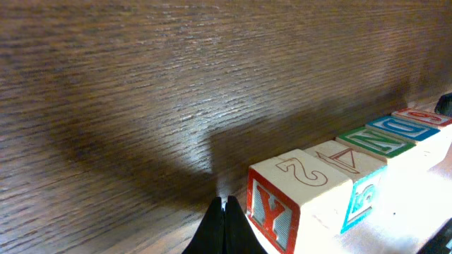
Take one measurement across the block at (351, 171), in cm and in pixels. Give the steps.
Real span ≈ 3.7 cm
Opposite edges: (338, 142), (370, 212)
Span in the image = sqrt((370 - 338)^2 + (212 - 142)^2) = 77 px
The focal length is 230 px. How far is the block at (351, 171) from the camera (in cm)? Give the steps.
Depth = focal length * real span / span in the image = 230 * 3.7 / 77 = 11.1 cm
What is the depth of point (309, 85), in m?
0.105
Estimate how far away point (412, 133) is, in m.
0.130
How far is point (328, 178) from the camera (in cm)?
9.1
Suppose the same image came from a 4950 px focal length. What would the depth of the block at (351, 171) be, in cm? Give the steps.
Depth = focal length * real span / span in the image = 4950 * 3.7 / 77 = 237.9 cm
